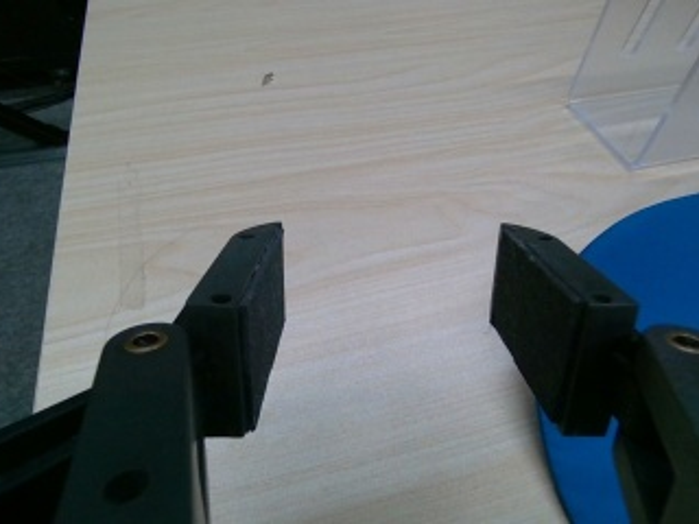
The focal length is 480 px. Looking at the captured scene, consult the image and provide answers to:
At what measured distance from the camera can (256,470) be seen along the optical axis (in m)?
0.153

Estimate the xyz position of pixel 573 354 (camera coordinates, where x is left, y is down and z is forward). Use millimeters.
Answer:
(-38, 16, 80)

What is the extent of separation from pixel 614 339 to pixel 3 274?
3.610ft

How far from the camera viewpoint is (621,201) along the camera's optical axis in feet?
0.764

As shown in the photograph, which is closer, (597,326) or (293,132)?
(597,326)

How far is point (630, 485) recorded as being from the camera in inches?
2.73

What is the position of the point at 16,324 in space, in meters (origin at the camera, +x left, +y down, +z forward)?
(0.591, 0.111, 0.850)

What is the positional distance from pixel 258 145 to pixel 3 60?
4.100 feet

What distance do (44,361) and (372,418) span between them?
0.121 meters

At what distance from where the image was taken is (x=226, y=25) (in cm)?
33.6

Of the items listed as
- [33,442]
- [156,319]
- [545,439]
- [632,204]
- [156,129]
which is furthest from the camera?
[156,129]

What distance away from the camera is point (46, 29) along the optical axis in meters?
1.120

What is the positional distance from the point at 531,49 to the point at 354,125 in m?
0.156

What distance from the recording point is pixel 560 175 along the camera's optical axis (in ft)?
0.801

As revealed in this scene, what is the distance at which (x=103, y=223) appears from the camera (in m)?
0.217

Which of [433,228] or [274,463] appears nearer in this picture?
[274,463]

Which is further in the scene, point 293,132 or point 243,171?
point 293,132

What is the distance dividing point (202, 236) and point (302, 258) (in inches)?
1.85

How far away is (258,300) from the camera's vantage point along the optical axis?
0.088 meters

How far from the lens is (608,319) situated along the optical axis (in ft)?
0.252

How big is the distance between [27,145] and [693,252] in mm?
1365

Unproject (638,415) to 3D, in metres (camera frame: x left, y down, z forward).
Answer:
(-0.045, 0.024, 0.072)

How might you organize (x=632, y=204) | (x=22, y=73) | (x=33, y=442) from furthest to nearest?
1. (x=22, y=73)
2. (x=632, y=204)
3. (x=33, y=442)
